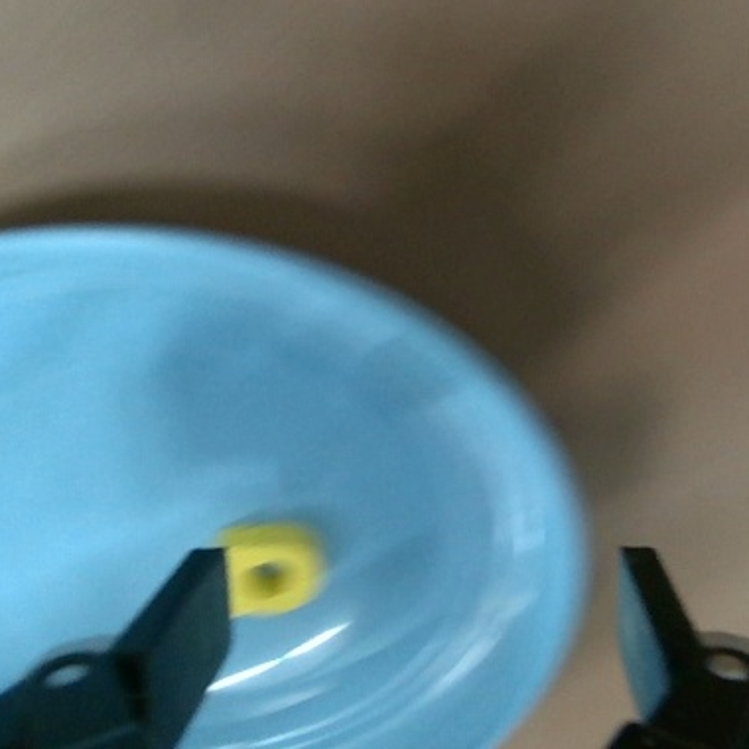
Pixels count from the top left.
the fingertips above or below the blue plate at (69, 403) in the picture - Below
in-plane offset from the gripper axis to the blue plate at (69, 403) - Left by 3.1 inches; up by 1.4 inches
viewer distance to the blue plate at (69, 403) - 6.7 inches
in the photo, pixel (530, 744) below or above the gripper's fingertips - Below
